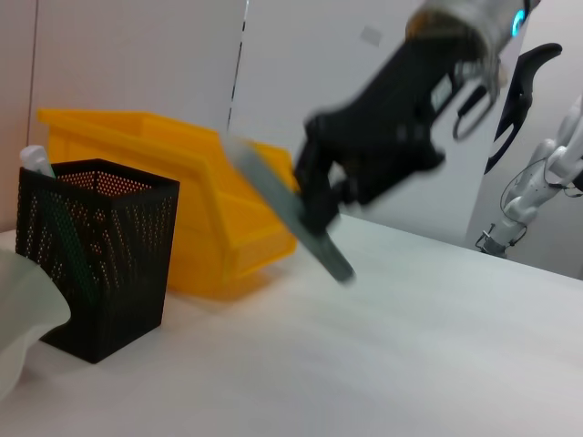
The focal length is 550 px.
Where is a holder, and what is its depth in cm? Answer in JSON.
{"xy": [100, 255], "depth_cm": 33.1}
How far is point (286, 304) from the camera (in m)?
0.490
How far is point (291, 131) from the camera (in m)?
0.866
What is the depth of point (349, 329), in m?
0.465
